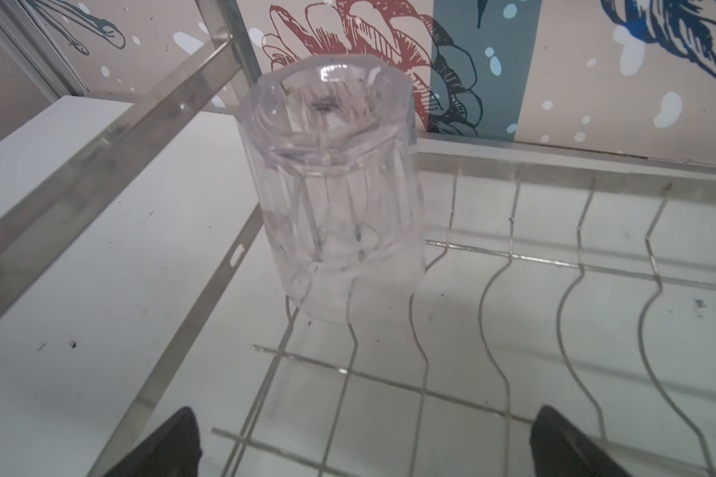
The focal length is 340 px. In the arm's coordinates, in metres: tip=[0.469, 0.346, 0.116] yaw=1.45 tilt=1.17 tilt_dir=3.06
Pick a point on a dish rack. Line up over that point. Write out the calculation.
Dish rack: pixel (623, 291)
Where the gripper would land: (383, 474)
Gap right in the picture ~ 0.158 m
Gap up in the picture ~ 0.088 m
Picture right, in the arm's axes = (cos(yaw), sin(yaw)) = (cos(1.45), sin(1.45)) = (0.121, 0.993)
Picture up, in the arm's axes = (-sin(yaw), cos(yaw)) = (-0.993, 0.121)
Move = gap right * picture right + gap up * picture up = 0.158 * (0.121, 0.993) + 0.088 * (-0.993, 0.121) = (-0.068, 0.168) m
New position = tip + move = (0.469, 0.346) + (-0.068, 0.168) = (0.401, 0.514) m
Length of the move = sqrt((-0.068)**2 + 0.168**2) = 0.181 m
Lined up before the move (within 0.02 m)? 0.181 >= 0.02, so no
